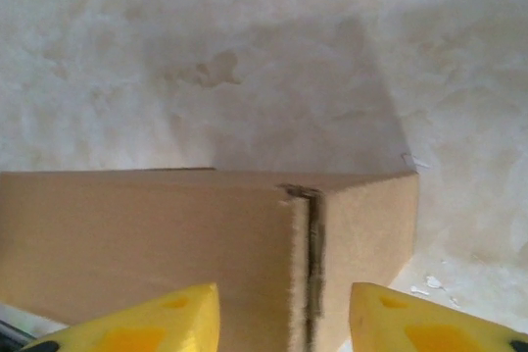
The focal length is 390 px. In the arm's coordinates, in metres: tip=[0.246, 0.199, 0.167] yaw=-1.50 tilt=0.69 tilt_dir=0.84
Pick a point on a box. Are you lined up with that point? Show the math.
Box: pixel (82, 245)
Going straight down, the gripper lands at: (318, 281)
Error right in the image ≈ -0.089 m
Error up in the image ≈ 0.003 m
Image right, in the arm's axes = (cos(yaw), sin(yaw)) = (cos(-1.50), sin(-1.50)) = (0.071, -0.997)
Image up, in the arm's axes = (-sin(yaw), cos(yaw)) = (0.997, 0.071)
Move = error right × image right + error up × image up = -0.089 × (0.071, -0.997) + 0.003 × (0.997, 0.071) = (-0.003, 0.089) m
New position = tip + move = (0.246, 0.199) + (-0.003, 0.089) = (0.243, 0.288) m
Length of the move = √((-0.003)² + 0.089²) = 0.089 m
Lined up (within 0.02 m)? 0.089 ≥ 0.02, so no
